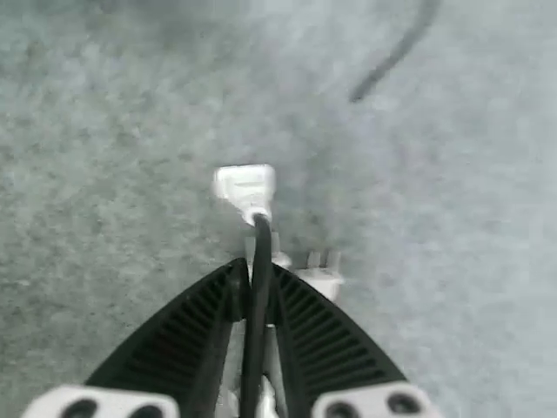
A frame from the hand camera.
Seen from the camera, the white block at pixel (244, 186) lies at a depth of 18.4 cm.
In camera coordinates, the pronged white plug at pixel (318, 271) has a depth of 23.0 cm.
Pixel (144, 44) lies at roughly 16.1 cm from the camera.
